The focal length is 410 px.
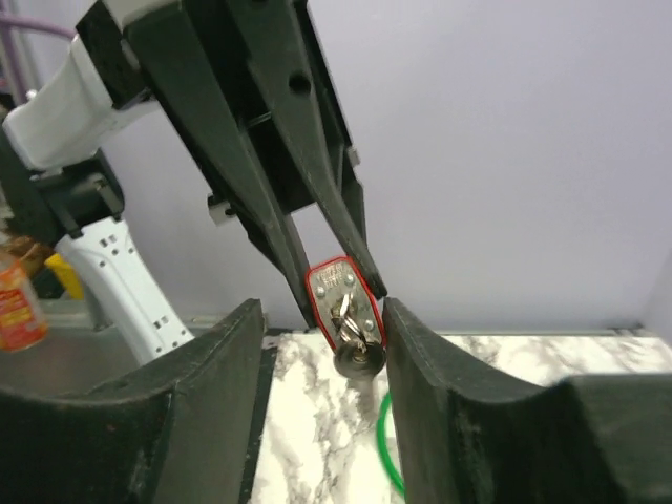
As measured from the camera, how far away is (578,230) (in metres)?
0.721

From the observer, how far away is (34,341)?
27.60 inches

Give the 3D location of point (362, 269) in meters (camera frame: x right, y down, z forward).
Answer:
(0.008, 0.005, 0.141)

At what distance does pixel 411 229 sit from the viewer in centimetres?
71.2

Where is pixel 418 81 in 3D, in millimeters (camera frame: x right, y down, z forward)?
(116, -251, 595)

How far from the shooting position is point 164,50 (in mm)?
142

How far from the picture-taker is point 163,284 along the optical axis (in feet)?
2.503

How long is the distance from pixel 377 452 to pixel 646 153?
62.3 centimetres

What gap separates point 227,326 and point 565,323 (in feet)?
2.844

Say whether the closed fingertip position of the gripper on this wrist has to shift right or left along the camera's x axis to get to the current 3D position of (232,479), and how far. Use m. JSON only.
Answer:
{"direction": "left", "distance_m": 0.019}

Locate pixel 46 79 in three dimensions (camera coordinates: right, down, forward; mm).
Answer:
(-411, -246, 573)

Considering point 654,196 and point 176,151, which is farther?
point 654,196

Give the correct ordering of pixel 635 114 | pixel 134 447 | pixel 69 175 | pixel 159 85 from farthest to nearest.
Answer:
1. pixel 635 114
2. pixel 69 175
3. pixel 159 85
4. pixel 134 447

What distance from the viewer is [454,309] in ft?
2.614

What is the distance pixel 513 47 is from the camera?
57.6 cm

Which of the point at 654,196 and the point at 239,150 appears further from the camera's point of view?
the point at 654,196

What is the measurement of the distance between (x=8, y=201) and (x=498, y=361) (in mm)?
707

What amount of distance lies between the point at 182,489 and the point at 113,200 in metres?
0.436

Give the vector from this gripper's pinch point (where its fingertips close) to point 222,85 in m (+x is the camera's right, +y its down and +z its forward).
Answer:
(-0.040, -0.086, 0.012)

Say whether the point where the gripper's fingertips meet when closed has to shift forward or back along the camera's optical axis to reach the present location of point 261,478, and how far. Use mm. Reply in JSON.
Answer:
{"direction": "forward", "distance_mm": 366}

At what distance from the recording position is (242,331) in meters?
0.111

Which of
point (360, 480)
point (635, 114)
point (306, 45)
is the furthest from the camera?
point (635, 114)

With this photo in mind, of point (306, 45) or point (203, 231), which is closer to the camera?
point (306, 45)

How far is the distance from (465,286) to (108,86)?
65.5 cm

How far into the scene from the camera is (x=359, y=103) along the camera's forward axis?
60.9cm

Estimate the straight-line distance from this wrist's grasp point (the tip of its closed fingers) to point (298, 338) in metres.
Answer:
0.615

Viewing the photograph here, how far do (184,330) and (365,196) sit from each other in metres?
0.354
